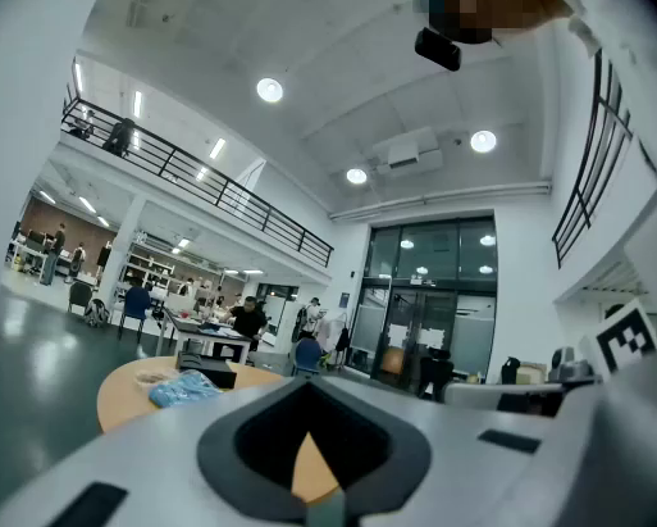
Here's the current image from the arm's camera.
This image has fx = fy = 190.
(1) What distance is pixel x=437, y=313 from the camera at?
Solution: 157.7in
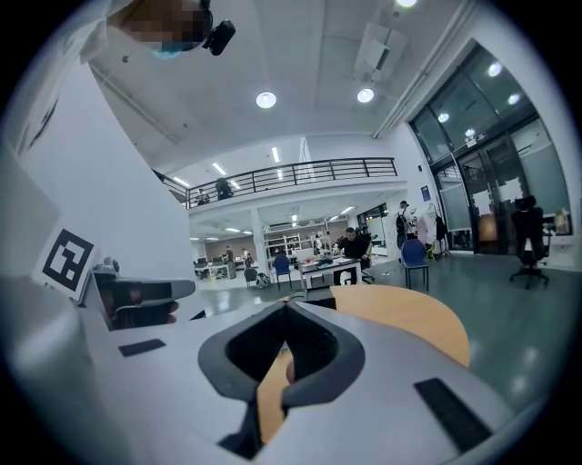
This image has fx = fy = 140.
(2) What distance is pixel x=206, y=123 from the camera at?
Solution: 136.4in
